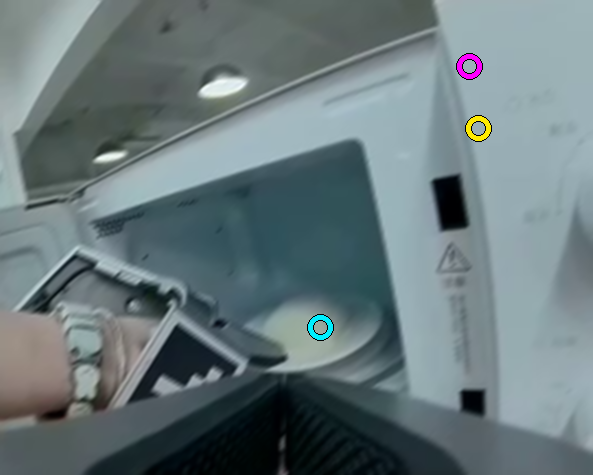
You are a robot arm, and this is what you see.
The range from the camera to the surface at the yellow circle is 3.5 in.
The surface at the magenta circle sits 3.3 in from the camera.
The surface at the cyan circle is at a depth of 11.7 in.
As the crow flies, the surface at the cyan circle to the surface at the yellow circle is 9.4 in.
